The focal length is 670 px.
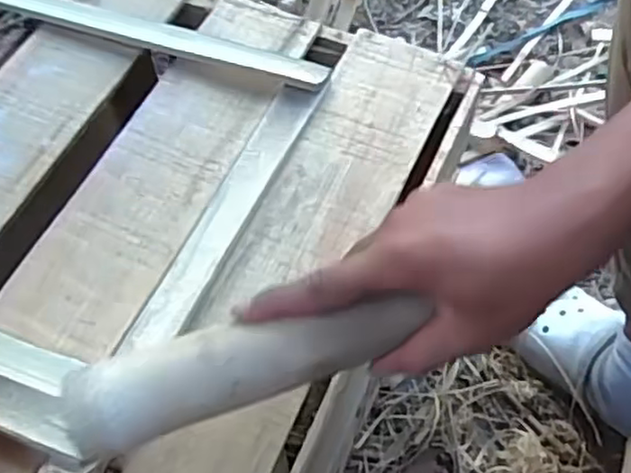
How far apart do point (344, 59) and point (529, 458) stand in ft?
1.447

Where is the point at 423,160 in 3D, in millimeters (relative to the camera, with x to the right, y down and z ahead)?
(78, -55, 485)

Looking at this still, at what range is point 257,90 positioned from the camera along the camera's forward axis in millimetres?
508

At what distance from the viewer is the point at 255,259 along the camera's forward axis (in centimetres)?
44.4

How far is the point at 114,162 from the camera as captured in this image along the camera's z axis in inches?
18.97

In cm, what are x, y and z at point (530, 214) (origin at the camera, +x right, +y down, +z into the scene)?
(10.0, -1.0, 31.1)

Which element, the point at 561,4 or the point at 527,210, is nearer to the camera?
the point at 527,210

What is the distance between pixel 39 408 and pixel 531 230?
288 millimetres

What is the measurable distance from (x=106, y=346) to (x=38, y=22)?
11.40 inches

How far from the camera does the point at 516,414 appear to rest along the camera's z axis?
2.342 feet

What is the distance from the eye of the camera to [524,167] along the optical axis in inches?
34.91

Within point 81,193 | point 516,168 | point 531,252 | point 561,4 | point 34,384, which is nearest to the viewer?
point 531,252

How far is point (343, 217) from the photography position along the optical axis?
45.9 cm

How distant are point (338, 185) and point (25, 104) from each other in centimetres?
25.0

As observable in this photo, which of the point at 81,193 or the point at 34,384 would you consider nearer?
the point at 34,384

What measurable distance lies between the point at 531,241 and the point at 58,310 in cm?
29.0

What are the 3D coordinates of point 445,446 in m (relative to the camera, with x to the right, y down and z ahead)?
(0.138, 0.222, 0.708)

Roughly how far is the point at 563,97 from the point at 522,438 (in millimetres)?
481

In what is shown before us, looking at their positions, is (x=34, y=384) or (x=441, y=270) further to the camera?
(x=34, y=384)

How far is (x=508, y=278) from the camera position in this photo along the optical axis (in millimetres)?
312

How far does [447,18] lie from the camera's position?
1.034m

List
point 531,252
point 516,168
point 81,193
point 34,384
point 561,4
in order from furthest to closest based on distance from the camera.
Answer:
point 561,4 > point 516,168 > point 81,193 > point 34,384 > point 531,252

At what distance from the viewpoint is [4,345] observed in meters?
0.403
